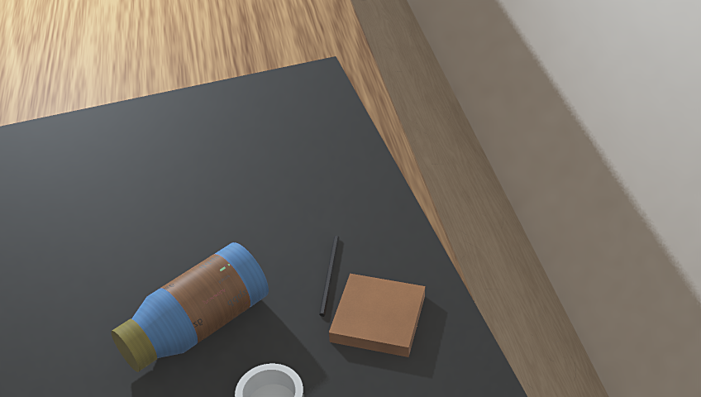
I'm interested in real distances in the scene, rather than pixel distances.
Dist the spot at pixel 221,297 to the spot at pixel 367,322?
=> ~94 millimetres
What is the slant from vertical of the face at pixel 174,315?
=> ~55 deg
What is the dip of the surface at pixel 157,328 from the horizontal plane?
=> ~43 deg
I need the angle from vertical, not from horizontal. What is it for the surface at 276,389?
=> ~89 deg
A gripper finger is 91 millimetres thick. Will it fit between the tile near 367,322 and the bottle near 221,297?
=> No
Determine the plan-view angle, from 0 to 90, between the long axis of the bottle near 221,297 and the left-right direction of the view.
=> ~43 deg
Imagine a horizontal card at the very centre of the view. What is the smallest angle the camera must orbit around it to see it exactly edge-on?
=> ~42 deg
